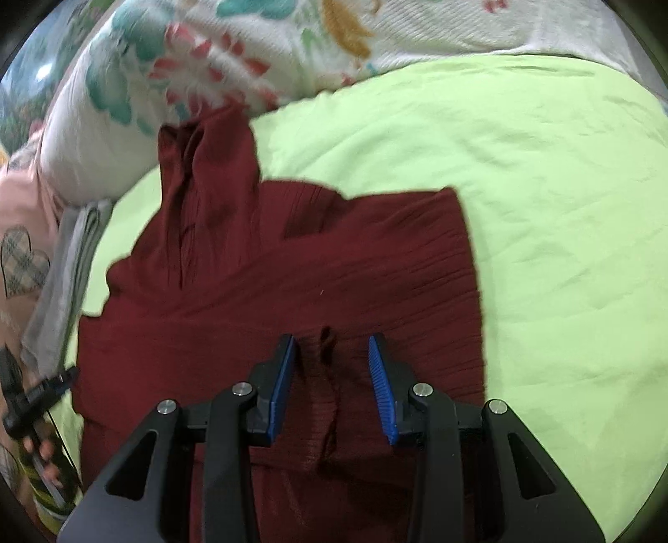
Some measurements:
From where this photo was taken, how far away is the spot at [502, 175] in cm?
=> Around 13.6 centimeters.
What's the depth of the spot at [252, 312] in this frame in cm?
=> That's 15.5 centimeters.
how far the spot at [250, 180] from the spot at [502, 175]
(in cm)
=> I'd say 21.6 centimeters.
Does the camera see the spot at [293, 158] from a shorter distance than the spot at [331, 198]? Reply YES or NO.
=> NO
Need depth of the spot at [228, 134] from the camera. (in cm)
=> Its depth is about 26.5 centimeters.
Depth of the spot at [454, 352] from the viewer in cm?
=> Roughly 10.1 centimeters from the viewpoint.
